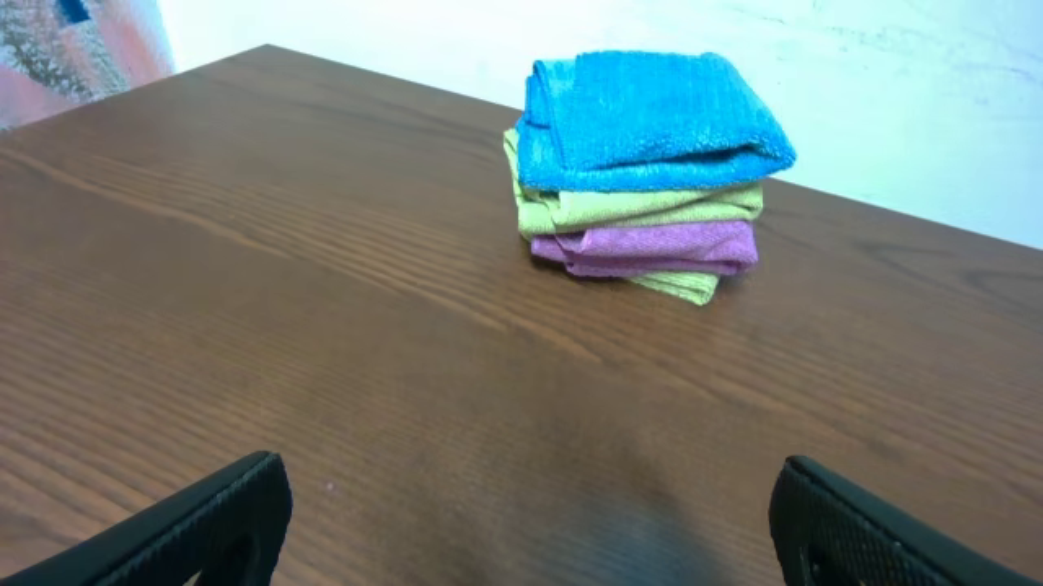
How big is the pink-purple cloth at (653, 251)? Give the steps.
Real size ≈ 14.5 cm
Edge pixels: (540, 257), (755, 246)
Apparent size = √((755 - 540)² + (257 - 246)²) = 215 px
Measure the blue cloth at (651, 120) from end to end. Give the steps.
Real size ≈ 16.1 cm
Edge pixels: (517, 124), (773, 117)
Apparent size = √((773 - 517)² + (124 - 117)²) = 256 px
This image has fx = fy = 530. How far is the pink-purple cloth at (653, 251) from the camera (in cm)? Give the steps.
Depth = focal length × real size / apparent size = 530 × 14.5 / 215 = 35.7 cm
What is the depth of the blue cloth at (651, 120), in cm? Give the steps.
Depth = focal length × real size / apparent size = 530 × 16.1 / 256 = 33.3 cm
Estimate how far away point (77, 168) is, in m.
0.413
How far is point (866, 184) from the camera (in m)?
0.577
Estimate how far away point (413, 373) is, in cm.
30.3
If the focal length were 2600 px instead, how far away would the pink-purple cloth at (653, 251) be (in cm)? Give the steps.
Depth = focal length × real size / apparent size = 2600 × 14.5 / 215 = 175.3 cm
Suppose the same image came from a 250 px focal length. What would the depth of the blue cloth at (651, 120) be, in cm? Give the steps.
Depth = focal length × real size / apparent size = 250 × 16.1 / 256 = 15.7 cm
